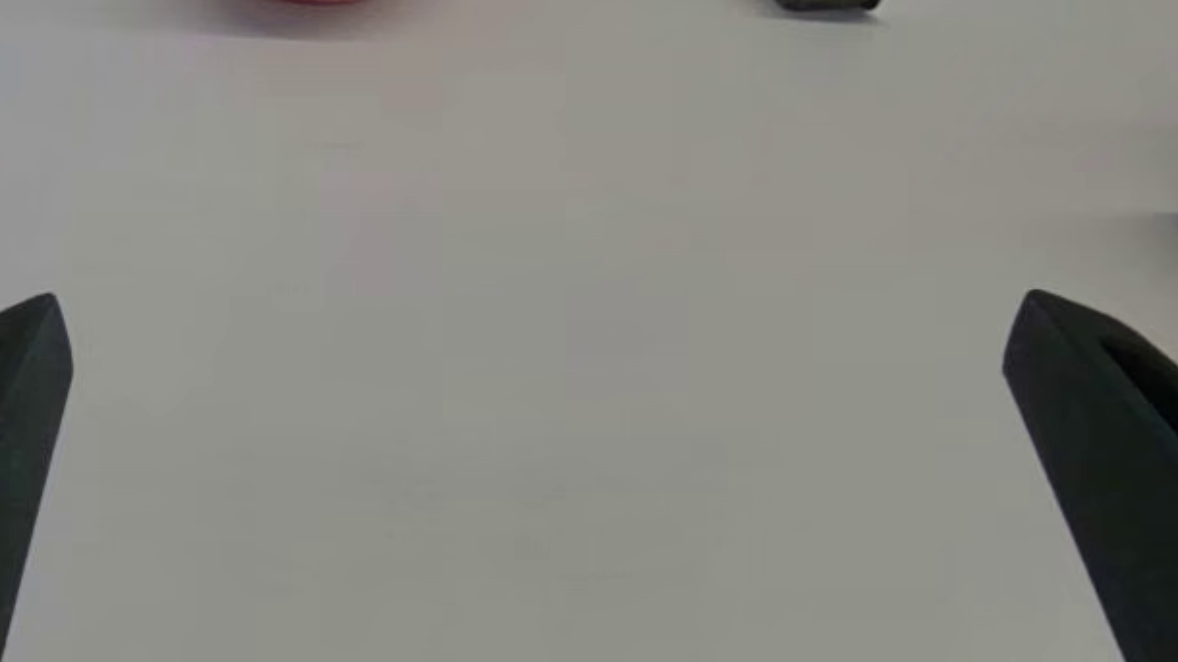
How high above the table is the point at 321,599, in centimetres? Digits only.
0.0
